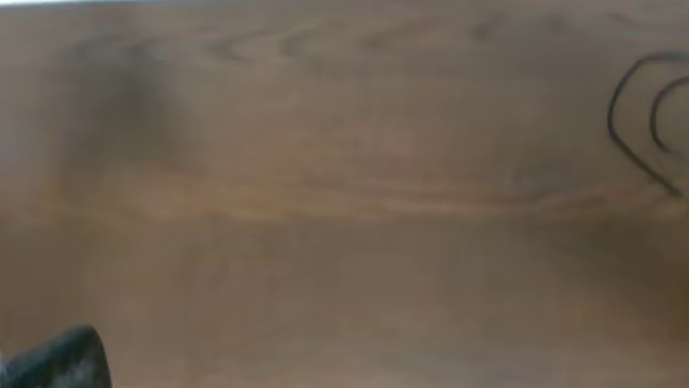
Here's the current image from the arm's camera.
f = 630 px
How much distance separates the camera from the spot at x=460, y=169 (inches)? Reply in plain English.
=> Measured from the camera, the spot at x=460, y=169 is 26 inches away.
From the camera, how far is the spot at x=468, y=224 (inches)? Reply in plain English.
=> The spot at x=468, y=224 appears at a camera distance of 25 inches.
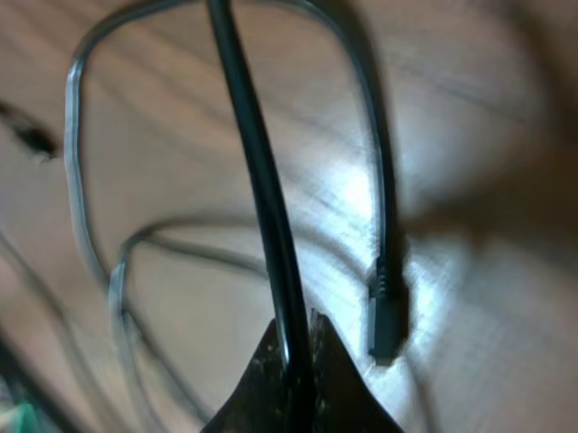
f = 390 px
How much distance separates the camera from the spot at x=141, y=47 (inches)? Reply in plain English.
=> Measured from the camera, the spot at x=141, y=47 is 5 inches away.
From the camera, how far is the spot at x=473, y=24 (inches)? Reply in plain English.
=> The spot at x=473, y=24 appears at a camera distance of 3 inches.
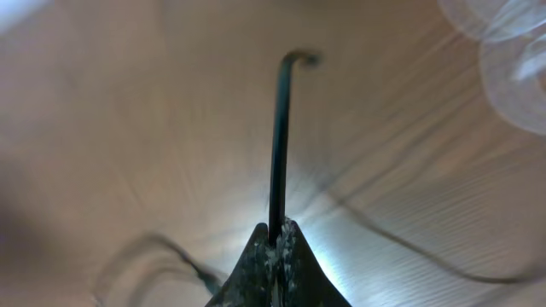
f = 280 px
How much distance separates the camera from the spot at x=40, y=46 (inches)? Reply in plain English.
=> Measured from the camera, the spot at x=40, y=46 is 11 inches away.
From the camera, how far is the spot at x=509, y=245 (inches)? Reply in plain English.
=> The spot at x=509, y=245 appears at a camera distance of 10 inches.
